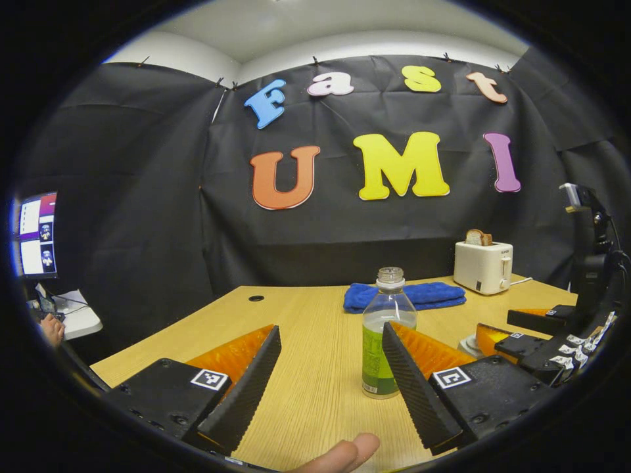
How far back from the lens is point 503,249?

Roughly 0.41 m from the viewpoint.

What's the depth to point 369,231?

Looks like 0.68 m.

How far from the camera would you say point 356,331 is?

0.39 m.

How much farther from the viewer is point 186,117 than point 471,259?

Looks like 0.17 m.

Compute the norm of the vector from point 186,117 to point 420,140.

About 1.01 m.

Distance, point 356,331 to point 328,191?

Close to 0.52 m.

